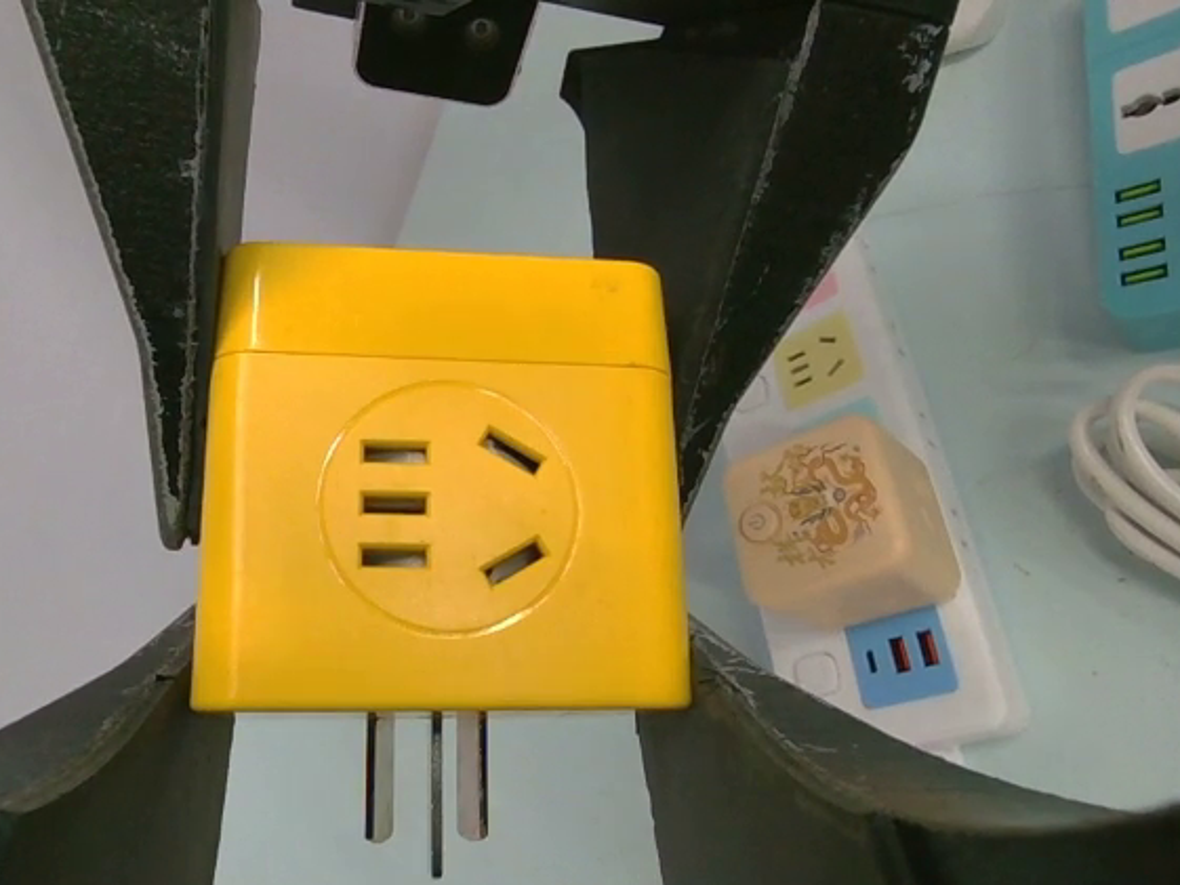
As the camera sees it, on which side, left or right, is the beige cube seen at (842,534) free to be touched without a sideways swipe also catching the yellow cube seen at (444,537)?
Answer:
Right.
If a point cloud filter discards everything beyond a cutoff distance, which of the beige cube seen at (842,534) or the yellow cube seen at (444,537) could survive while the other is cut?
Answer:
The yellow cube.
Which way, leftward or rightward in the camera's view, must the beige cube seen at (842,534) be slid to knock into the yellow cube seen at (444,537)?
Answer:
Leftward.
